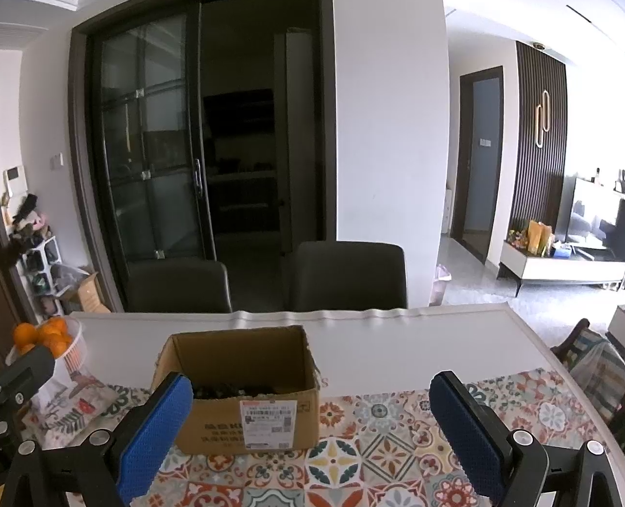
* **the patterned mat at (330,495)–the point at (526,256) distance:** 256 cm.
* **line length the point at (383,83) to the point at (250,189):** 234 cm.
* **front-most of the point at (424,300), the patterned mat at (330,495):** The patterned mat at (330,495).
* **true distance the point at (171,161) to the point at (222,155):** 185 cm.
* **more remote of the point at (171,161) and the point at (250,189):** The point at (250,189).
* **lens-to-point at (383,83) distance:** 131 cm.
